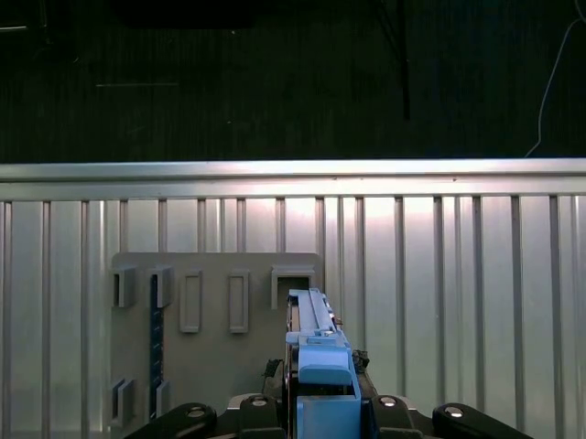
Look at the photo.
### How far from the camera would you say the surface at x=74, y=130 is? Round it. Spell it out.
One hundred seventeen centimetres

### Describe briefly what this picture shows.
A blue and black gripper reaches in front of a grey plastic panel with raised fittings, which rests on a ridged, silvery metal surface beside a dark area.

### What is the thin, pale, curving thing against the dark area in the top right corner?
It looks like a thin cable or cord.

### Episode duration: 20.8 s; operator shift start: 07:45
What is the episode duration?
20.8 seconds

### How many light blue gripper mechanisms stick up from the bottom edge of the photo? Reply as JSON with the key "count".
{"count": 1}

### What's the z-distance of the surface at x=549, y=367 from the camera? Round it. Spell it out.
Thirty-six centimetres

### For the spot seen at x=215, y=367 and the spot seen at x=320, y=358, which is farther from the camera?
The spot seen at x=215, y=367

